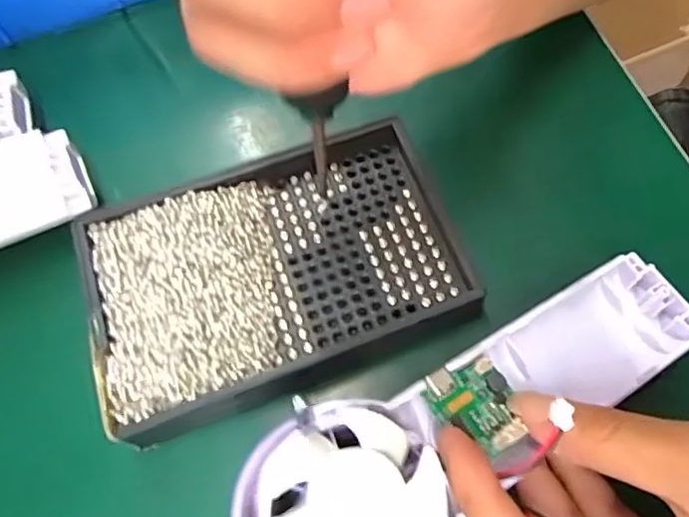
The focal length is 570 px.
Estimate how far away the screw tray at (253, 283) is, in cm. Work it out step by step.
Endpoints: (90, 345), (449, 221)
Physical size ~ 14.7 cm
Size in pixels = sqrt((449 - 90)**2 + (345 - 221)**2) = 380 px
Distance from the camera = focal length * physical size / size in pixels = 570 * 14.7 / 380 = 22.1 cm
